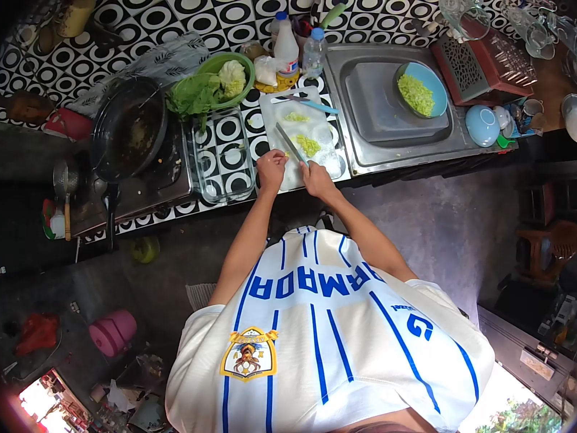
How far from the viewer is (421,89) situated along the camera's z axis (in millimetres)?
559

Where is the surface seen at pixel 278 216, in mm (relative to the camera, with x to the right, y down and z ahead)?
(-67, -2, 1504)

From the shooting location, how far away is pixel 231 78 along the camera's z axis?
58.7 centimetres

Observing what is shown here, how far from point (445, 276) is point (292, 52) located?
6.551ft

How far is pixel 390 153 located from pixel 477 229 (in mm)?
1839

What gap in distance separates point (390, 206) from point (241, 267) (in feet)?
4.601

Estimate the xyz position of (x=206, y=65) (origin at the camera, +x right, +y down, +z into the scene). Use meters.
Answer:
(-0.271, -0.482, 0.556)

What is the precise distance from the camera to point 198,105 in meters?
0.508

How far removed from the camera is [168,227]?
56.37 inches

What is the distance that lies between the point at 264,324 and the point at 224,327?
5.4cm

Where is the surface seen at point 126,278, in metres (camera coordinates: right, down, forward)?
(-1.489, 0.570, 1.568)

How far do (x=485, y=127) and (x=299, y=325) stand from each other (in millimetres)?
1001

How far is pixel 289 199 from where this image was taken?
60.56 inches

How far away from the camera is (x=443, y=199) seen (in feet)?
5.034

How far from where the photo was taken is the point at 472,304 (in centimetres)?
161.5

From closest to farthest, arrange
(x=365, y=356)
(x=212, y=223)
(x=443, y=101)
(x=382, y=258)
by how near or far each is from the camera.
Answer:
(x=365, y=356) < (x=382, y=258) < (x=443, y=101) < (x=212, y=223)

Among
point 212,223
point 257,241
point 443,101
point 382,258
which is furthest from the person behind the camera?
point 212,223

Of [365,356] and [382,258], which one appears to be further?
[382,258]

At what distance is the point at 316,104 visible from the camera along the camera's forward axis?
25.64 inches

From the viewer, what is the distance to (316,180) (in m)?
0.578

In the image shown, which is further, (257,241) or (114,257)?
(114,257)

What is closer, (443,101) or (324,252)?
(324,252)

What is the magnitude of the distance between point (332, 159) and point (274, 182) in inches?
8.60
